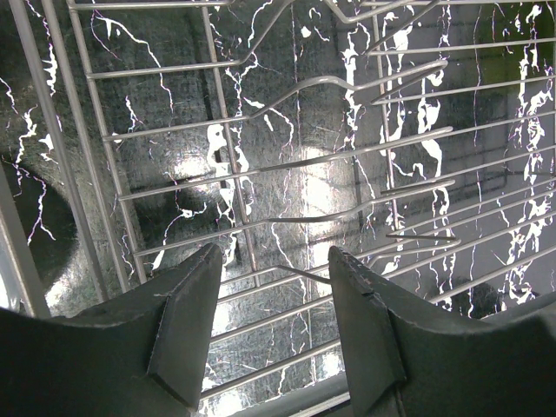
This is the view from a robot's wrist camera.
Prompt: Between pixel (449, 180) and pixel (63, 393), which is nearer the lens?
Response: Of pixel (63, 393) and pixel (449, 180), the shallower in depth is pixel (63, 393).

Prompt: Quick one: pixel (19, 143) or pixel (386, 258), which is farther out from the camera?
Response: Between pixel (386, 258) and pixel (19, 143), the one lying at greater depth is pixel (386, 258).

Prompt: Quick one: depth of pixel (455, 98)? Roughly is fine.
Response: The z-distance from the camera to pixel (455, 98) is 28 cm.

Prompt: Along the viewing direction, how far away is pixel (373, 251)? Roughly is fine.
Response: The picture puts pixel (373, 251) at a depth of 27 cm.

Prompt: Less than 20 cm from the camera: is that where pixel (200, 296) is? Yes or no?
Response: Yes

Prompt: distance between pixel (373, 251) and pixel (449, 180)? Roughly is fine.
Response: The distance separating pixel (373, 251) and pixel (449, 180) is roughly 9 cm.

